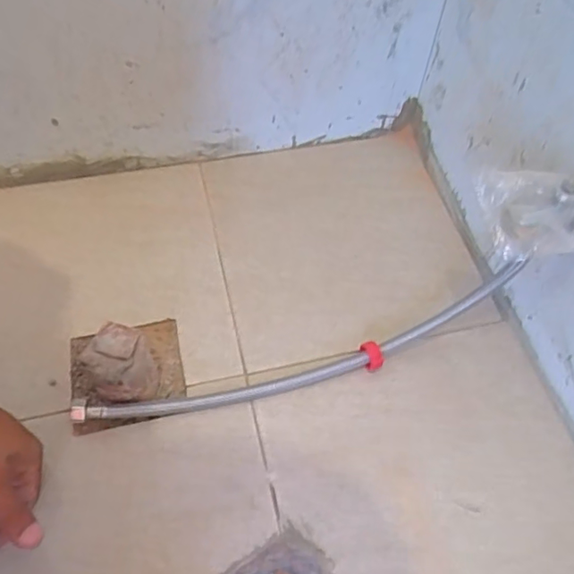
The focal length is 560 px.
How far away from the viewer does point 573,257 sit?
0.471 metres

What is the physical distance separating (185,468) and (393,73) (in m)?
0.489

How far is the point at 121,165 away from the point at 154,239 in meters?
0.122

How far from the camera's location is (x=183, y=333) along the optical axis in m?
0.571

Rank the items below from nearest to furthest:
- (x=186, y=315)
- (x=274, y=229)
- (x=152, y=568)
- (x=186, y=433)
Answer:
(x=152, y=568) < (x=186, y=433) < (x=186, y=315) < (x=274, y=229)

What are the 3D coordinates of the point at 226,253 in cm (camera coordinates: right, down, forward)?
(-6.8, -3.8, 62.8)

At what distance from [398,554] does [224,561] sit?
0.143 meters

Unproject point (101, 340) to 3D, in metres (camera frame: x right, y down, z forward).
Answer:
(-0.164, 0.047, 0.491)

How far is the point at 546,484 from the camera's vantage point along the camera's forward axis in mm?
492

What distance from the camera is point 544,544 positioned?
46.4 cm

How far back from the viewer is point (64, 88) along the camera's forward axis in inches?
22.39

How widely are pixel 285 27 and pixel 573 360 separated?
0.432 m

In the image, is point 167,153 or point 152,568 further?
point 167,153

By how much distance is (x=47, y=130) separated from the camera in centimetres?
62.2

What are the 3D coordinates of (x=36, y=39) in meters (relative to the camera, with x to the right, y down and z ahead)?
(-0.237, -0.233, 0.524)

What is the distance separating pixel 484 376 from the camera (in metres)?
0.547

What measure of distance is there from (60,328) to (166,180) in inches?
8.99

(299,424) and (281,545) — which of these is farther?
(299,424)

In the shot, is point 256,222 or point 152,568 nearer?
point 152,568

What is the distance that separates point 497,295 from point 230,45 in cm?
38.7

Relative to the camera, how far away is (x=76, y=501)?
0.476 m

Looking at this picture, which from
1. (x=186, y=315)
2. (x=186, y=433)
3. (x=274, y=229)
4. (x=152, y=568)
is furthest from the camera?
(x=274, y=229)

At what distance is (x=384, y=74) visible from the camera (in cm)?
64.7
